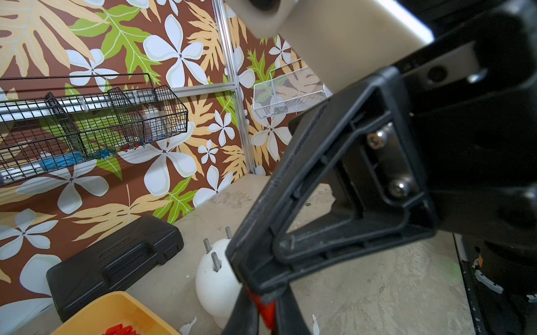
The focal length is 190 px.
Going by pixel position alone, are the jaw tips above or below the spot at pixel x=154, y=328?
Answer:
In the photo, the jaw tips are above the spot at pixel x=154, y=328.
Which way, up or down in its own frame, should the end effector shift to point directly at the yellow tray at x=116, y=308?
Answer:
In gripper coordinates, pointing straight at the yellow tray at x=116, y=308 requires the gripper to move down.
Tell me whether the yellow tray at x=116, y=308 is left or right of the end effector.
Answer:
Going by the photo, left.
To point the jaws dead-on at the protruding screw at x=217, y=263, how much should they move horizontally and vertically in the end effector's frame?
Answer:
Move the gripper 7.5 centimeters left and 16.8 centimeters down.
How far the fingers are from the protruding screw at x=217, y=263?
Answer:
Approximately 22.5 centimeters.
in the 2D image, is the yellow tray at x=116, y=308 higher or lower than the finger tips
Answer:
The yellow tray at x=116, y=308 is lower in the 2D image.
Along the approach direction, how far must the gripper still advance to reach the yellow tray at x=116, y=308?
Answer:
Estimated 12.7 centimeters.
